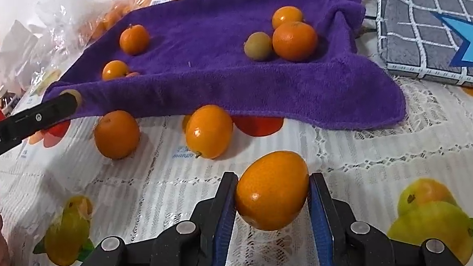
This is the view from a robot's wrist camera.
Using column numbers that increase to the right, is the column of the orange @ (x=271, y=190) the bigger number compared with the green fruit @ (x=424, y=190)?
no
To make the green fruit @ (x=424, y=190)'s bounding box enclose the orange @ (x=271, y=190) as well, do you extend it on the left or right side?
left
